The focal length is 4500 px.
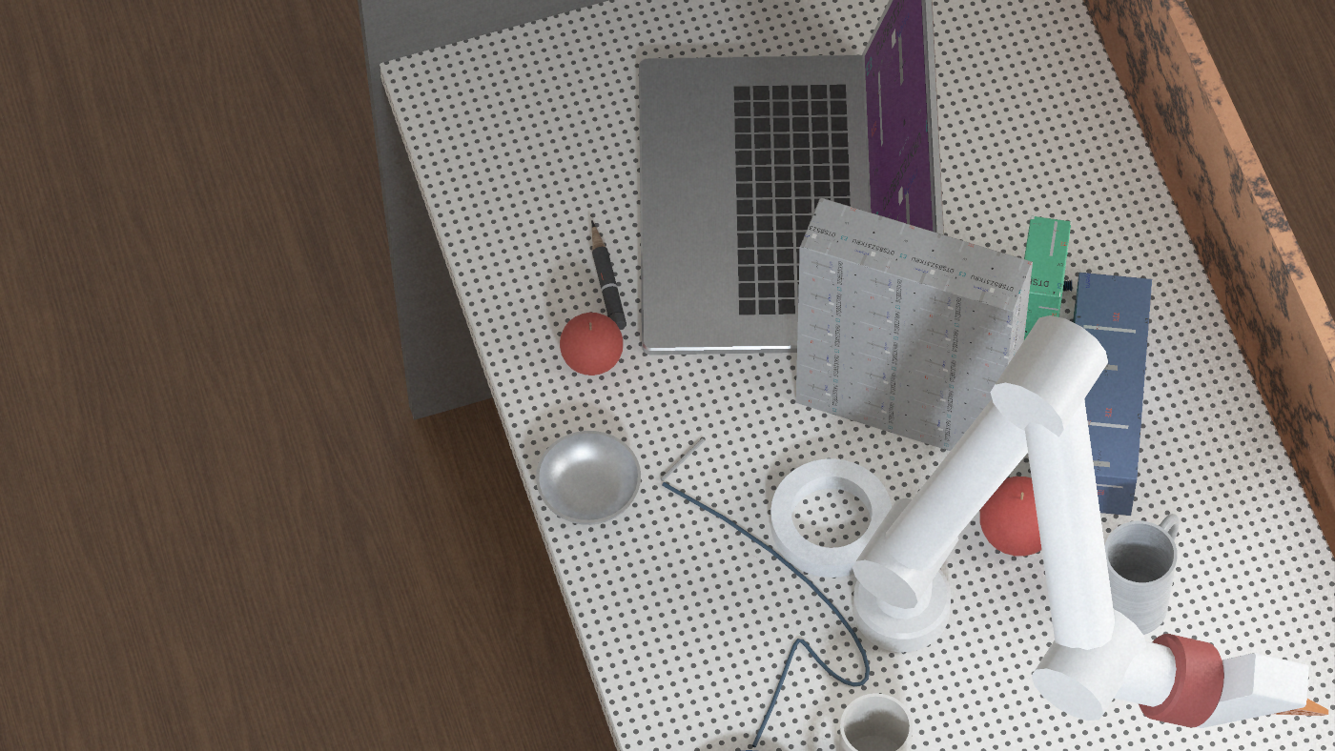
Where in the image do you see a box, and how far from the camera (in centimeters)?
(904, 323), 409.4 centimeters

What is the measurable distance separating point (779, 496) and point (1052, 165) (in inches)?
18.47

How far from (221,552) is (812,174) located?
98.4 centimetres

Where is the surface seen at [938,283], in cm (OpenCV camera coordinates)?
(24.3, -8.2, 402.4)

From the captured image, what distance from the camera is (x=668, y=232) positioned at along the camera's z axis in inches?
172.32

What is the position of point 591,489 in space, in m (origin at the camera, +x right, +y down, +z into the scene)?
(-0.072, 0.108, 4.246)

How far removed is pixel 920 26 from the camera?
14.007 feet

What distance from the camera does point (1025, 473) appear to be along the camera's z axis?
425.3cm

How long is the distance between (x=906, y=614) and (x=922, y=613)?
0.019 m

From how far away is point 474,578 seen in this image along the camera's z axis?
5.019m

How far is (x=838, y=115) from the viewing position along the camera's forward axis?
14.572 feet

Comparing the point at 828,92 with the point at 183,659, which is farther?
the point at 183,659

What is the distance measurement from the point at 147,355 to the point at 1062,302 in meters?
1.280

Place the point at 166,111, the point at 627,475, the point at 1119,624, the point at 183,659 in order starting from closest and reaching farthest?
1. the point at 1119,624
2. the point at 627,475
3. the point at 183,659
4. the point at 166,111

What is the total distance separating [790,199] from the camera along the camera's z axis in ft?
14.411

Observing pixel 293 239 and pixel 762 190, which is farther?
pixel 293 239

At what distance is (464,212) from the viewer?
440.5 centimetres

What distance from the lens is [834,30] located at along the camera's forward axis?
450.7 centimetres
